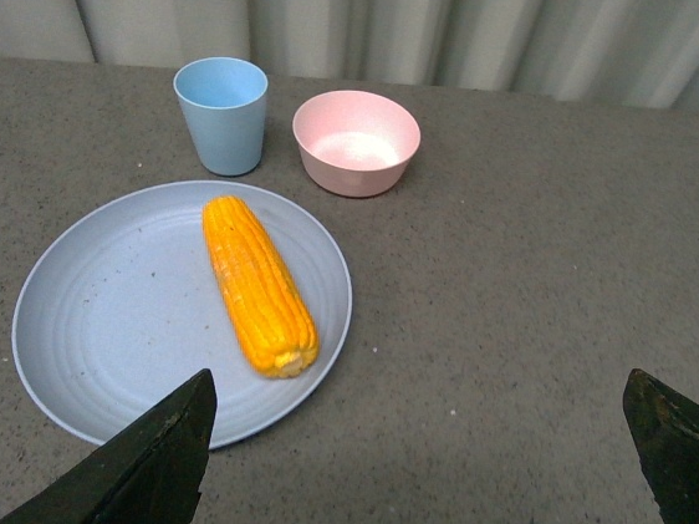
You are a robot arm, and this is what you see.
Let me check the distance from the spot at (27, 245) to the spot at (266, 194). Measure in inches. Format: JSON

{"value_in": 7.4}

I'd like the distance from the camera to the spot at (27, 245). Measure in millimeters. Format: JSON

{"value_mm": 394}

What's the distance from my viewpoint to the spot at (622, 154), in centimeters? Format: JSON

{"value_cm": 55.9}

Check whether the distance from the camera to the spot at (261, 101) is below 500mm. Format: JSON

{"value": true}

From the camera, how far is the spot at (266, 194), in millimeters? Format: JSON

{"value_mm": 410}

